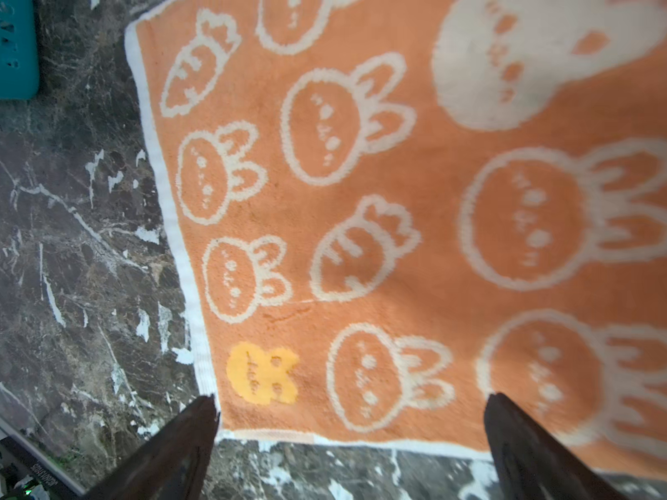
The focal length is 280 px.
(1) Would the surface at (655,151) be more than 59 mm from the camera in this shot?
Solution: Yep
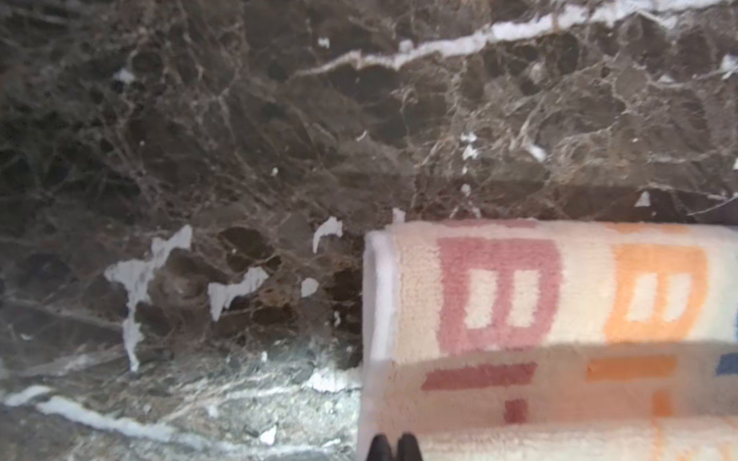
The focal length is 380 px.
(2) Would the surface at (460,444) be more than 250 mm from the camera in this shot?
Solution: Nope
